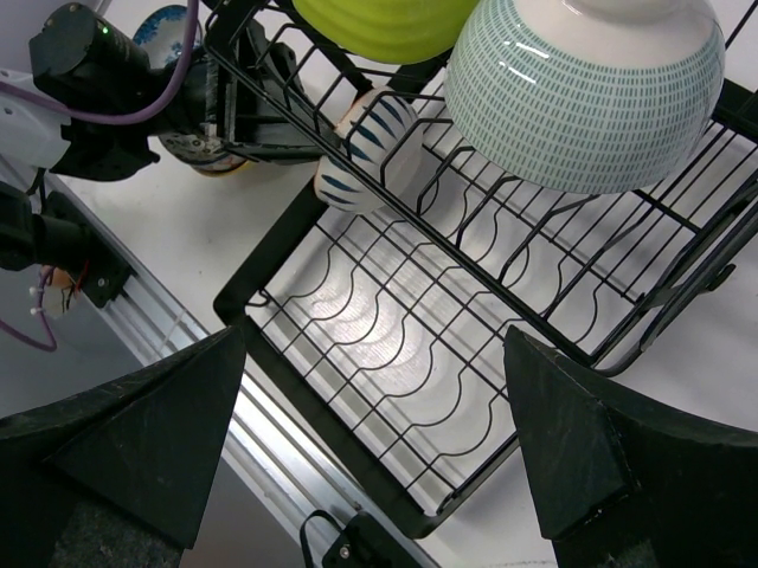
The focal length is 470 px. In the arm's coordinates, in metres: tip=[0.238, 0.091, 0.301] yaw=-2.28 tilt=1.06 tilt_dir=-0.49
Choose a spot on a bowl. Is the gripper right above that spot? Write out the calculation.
Bowl: pixel (585, 95)
Spot straight below the gripper: (500, 345)
Error right in the image: about 0.068 m
Error up in the image: about 0.082 m
Image right, in the arm's axes = (cos(yaw), sin(yaw)) = (cos(-2.28), sin(-2.28)) = (-0.651, -0.759)
Image up, in the arm's axes = (-sin(yaw), cos(yaw)) = (0.759, -0.651)
Move = error right * image right + error up * image up = 0.068 * (-0.651, -0.759) + 0.082 * (0.759, -0.651) = (0.018, -0.105) m
Goal = tip + move = (0.238, 0.091) + (0.018, -0.105) = (0.256, -0.014) m
Distance to move = sqrt(0.018^2 + (-0.105)^2) = 0.107 m
Lined up (within 0.02 m)? 0.107 >= 0.02, so no
